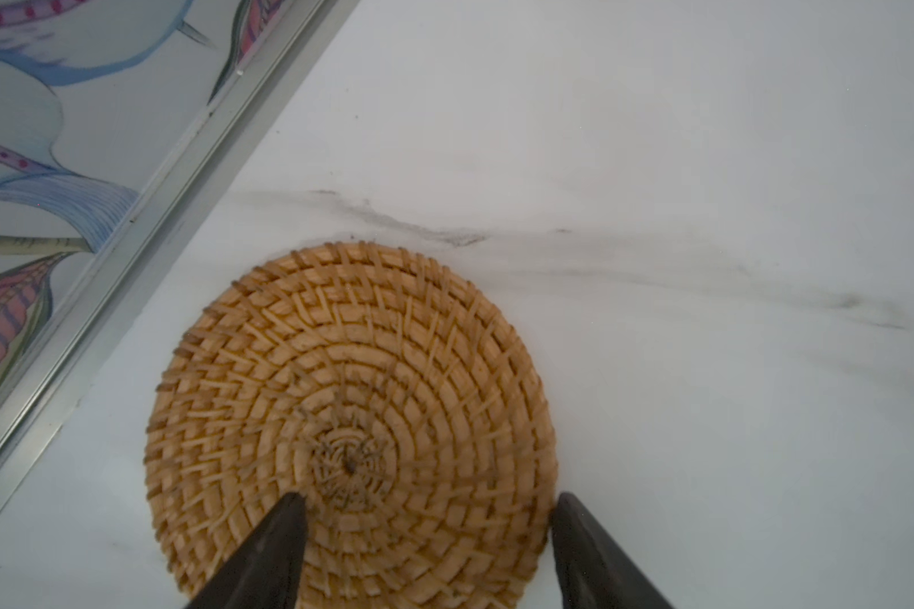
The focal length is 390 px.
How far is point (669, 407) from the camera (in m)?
0.101
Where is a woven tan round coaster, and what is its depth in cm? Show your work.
Location: (353, 387)
Opposite edges: (147, 446), (554, 446)
Size in the image = 554 - 147 = 407 px
True size: about 10.2 cm
Distance = focal length * true size / size in the image = 390 * 10.2 / 407 = 9.8 cm
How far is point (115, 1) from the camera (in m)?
0.122
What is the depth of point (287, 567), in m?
0.083
